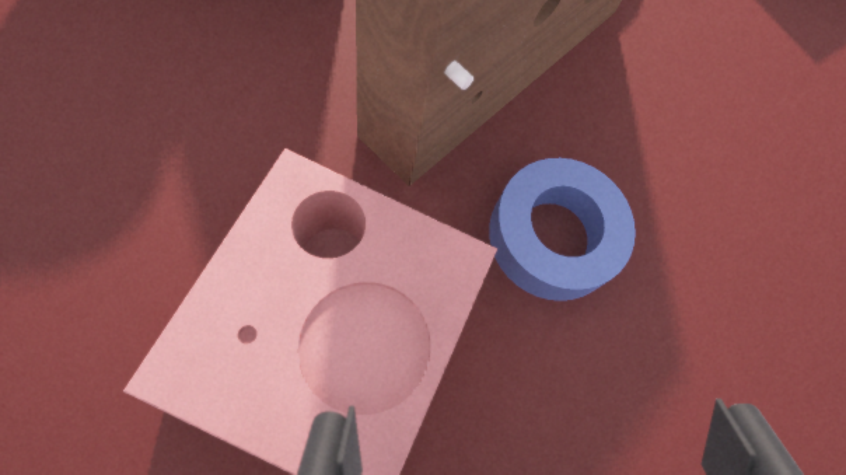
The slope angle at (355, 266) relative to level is 0°.
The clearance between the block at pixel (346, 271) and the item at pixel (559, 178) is 1.2 cm.
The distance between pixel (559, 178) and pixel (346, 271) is 10.3 cm.
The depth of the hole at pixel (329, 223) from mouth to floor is 3.8 cm.
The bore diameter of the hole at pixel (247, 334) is 0.6 cm.
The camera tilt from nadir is 21°.
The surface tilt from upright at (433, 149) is 0°.
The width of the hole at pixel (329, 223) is 2.5 cm.
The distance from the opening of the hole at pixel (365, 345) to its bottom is 0.3 cm.
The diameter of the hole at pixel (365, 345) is 4.2 cm.
